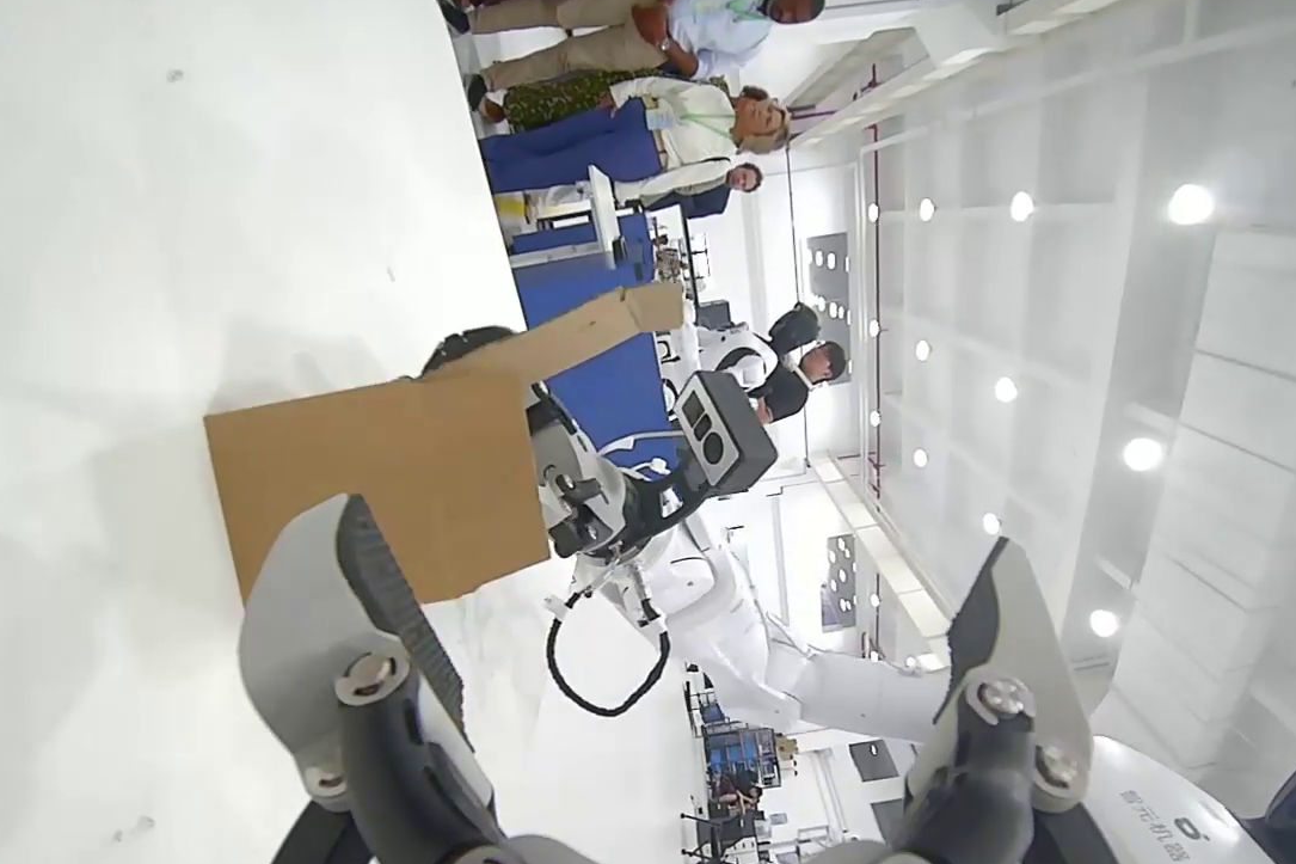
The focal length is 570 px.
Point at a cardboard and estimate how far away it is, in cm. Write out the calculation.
Pixel: (437, 452)
Edges: (439, 371), (502, 575)
Apparent size = sqrt((502 - 439)^2 + (575 - 371)^2) = 214 px
Real size ≈ 8.7 cm
Distance = focal length * real size / apparent size = 570 * 8.7 / 214 = 23.2 cm
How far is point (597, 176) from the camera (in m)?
2.165
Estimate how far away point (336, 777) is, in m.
0.077
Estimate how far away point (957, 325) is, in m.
6.132
